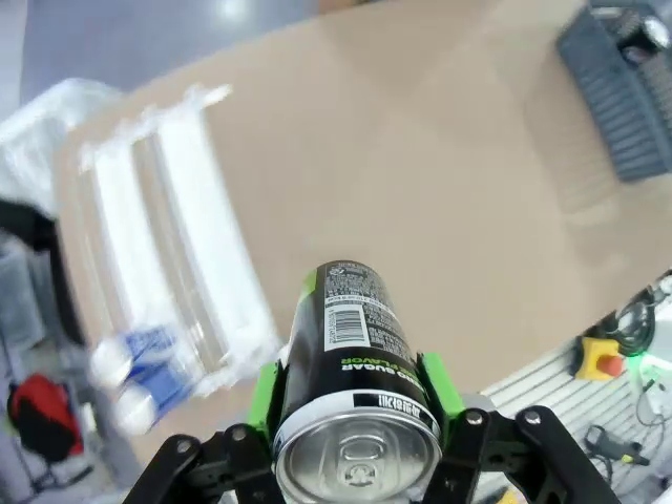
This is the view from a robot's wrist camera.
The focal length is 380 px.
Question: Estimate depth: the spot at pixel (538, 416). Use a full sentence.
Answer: The distance from the camera to the spot at pixel (538, 416) is 3.7 in.

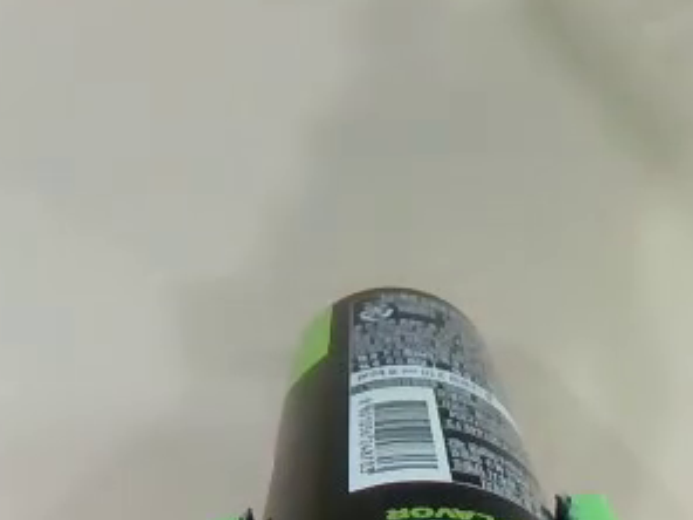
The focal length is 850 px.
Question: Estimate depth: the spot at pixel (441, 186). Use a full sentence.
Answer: The distance from the camera to the spot at pixel (441, 186) is 10.3 in.

